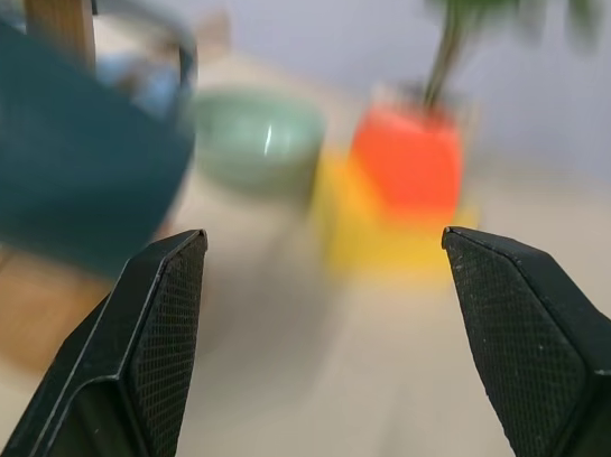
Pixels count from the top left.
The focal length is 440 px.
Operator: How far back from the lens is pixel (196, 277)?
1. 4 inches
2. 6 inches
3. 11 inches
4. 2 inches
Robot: 1. 4 inches
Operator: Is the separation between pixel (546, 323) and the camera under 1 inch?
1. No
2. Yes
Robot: 1. No
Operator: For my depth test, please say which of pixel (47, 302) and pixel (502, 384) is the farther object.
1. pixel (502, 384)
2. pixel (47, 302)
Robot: 2. pixel (47, 302)
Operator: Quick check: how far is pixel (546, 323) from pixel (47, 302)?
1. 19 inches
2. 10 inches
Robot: 2. 10 inches
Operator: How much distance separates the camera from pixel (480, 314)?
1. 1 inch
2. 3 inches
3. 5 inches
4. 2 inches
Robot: 2. 3 inches
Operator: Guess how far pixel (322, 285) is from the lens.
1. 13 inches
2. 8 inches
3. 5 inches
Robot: 1. 13 inches
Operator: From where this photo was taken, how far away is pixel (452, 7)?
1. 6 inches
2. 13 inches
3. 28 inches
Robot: 2. 13 inches
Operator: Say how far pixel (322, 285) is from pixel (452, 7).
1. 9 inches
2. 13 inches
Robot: 1. 9 inches
